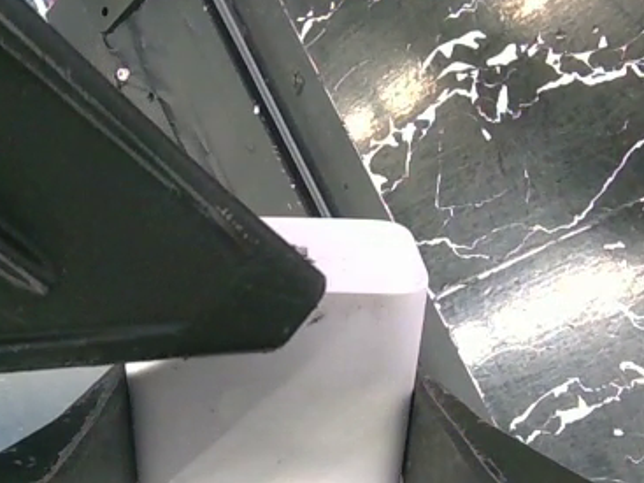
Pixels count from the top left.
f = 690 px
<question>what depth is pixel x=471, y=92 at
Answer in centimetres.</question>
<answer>33.7</answer>
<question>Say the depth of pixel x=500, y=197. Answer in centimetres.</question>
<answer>33.6</answer>
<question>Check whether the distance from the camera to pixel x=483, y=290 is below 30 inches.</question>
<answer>yes</answer>
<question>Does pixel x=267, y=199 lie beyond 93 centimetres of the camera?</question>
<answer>no</answer>
